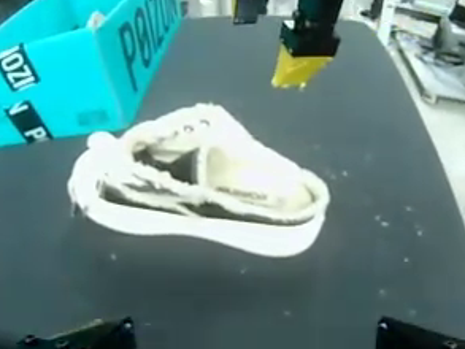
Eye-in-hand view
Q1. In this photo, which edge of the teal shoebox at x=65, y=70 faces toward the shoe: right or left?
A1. right

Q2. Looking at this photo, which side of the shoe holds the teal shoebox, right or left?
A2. left

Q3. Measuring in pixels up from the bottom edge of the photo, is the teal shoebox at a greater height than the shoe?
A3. yes

